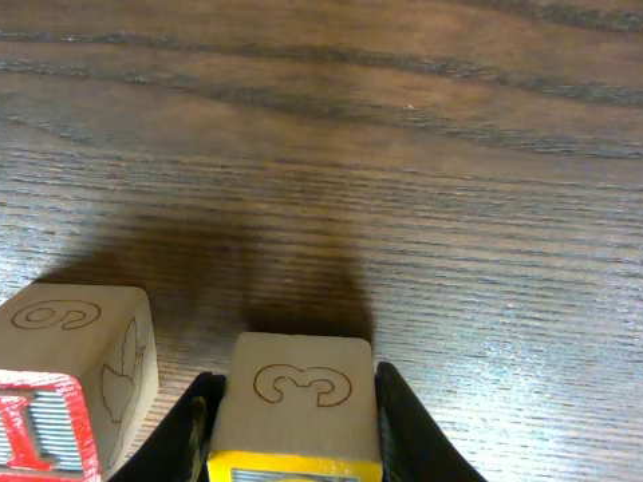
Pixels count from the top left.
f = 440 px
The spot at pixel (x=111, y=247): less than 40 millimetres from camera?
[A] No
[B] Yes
[A] No
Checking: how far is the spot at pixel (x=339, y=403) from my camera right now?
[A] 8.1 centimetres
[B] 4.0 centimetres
[A] 8.1 centimetres
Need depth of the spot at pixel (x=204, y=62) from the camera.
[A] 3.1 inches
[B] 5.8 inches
[A] 3.1 inches
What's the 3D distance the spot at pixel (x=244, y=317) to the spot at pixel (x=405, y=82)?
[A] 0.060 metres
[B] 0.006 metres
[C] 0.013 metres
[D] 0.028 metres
[A] 0.060 metres
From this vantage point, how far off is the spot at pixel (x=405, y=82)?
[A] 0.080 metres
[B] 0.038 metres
[A] 0.080 metres
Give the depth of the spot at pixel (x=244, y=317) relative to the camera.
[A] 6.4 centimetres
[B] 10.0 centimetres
[B] 10.0 centimetres
